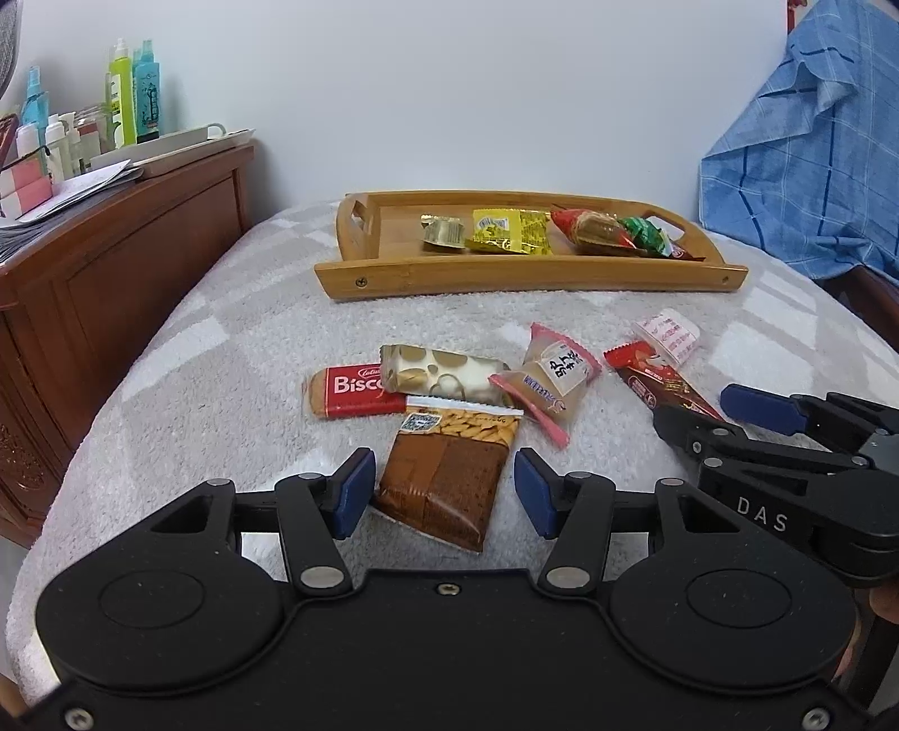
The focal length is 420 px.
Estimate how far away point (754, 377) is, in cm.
22.9
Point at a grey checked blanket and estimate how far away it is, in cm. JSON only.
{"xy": [186, 360], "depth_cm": 24.9}
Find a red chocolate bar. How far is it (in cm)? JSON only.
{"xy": [652, 377], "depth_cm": 20.7}
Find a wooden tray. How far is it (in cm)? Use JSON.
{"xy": [529, 276], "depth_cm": 29.8}
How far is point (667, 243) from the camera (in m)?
0.350
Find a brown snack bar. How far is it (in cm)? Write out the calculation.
Pixel: (447, 478)
Edges: (390, 451), (498, 483)
Apparent size = sqrt((498 - 390)^2 + (483 - 451)^2) = 113 px
True size: about 4.2 cm
Depth = focal length * true size / apparent size = 420 * 4.2 / 113 = 15.6 cm
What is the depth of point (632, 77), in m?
0.558
